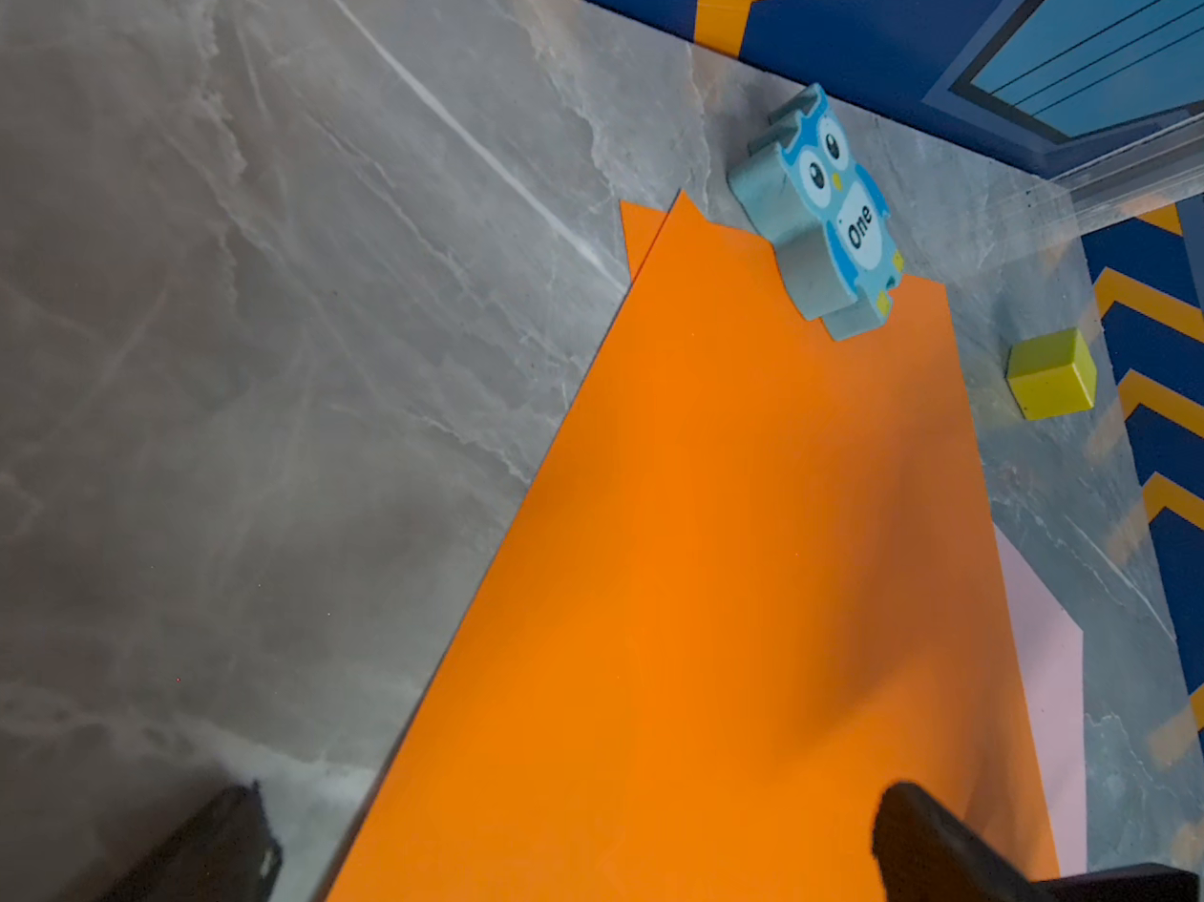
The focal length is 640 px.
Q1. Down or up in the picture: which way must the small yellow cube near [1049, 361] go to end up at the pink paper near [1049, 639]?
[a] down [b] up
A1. [a] down

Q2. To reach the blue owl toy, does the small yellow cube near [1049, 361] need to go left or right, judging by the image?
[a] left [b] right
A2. [a] left

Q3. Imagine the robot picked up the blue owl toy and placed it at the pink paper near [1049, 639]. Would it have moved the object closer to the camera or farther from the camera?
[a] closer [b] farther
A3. [b] farther

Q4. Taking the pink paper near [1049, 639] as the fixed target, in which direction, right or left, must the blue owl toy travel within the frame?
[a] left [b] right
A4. [b] right

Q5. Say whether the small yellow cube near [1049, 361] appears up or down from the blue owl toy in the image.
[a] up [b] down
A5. [b] down

